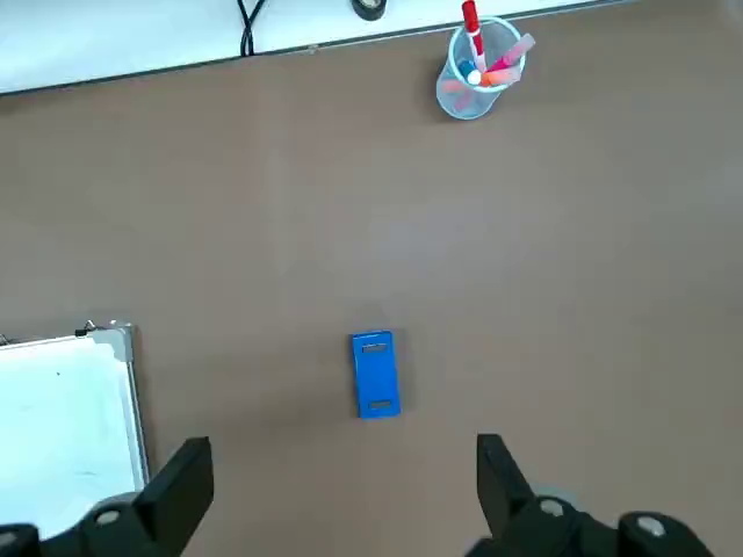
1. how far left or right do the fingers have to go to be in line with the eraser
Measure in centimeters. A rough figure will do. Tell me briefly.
Close to 1 centimeter to the right.
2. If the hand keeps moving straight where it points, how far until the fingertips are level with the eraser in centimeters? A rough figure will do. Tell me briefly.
40 centimeters more.
